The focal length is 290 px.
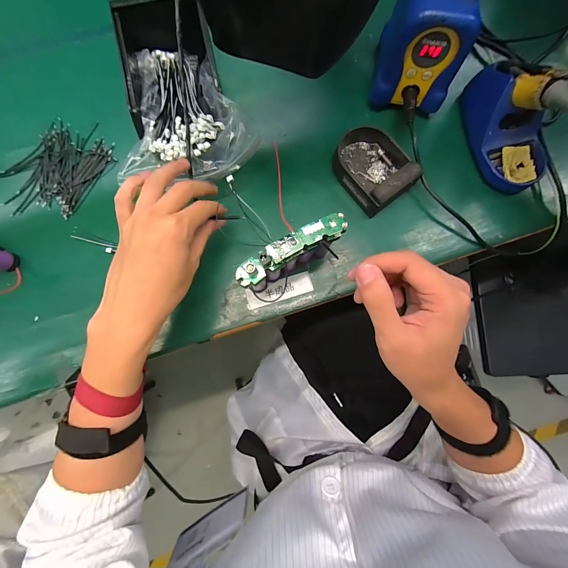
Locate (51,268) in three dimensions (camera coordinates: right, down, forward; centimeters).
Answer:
(-29.5, -2.0, 36.5)

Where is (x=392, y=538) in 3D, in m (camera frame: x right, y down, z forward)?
(0.089, 0.209, 0.237)

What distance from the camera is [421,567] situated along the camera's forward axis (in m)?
0.201

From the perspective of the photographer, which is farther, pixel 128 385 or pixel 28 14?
pixel 28 14

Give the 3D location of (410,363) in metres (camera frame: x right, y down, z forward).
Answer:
(0.091, 0.057, 0.208)

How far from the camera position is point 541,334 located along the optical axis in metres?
0.788

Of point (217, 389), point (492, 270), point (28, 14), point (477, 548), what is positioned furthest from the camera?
point (217, 389)

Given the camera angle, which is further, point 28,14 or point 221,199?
point 28,14

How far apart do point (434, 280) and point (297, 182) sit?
0.244 m

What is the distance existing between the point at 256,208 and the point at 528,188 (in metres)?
0.361

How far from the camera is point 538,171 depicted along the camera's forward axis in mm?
377

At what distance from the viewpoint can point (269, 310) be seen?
1.147 ft

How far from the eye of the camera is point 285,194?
0.381 meters

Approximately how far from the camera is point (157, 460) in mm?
1024

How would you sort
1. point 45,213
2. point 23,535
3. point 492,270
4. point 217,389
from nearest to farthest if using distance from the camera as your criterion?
point 23,535
point 45,213
point 492,270
point 217,389

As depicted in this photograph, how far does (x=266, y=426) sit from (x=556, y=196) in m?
0.540

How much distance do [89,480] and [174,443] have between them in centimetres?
94.3

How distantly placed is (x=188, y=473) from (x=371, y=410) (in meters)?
0.932

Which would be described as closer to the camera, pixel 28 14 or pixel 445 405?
pixel 445 405

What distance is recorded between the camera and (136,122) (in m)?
0.324

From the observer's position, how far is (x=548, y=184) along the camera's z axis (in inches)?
14.97

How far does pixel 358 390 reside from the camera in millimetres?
435

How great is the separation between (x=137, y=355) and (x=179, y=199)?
5.71 inches
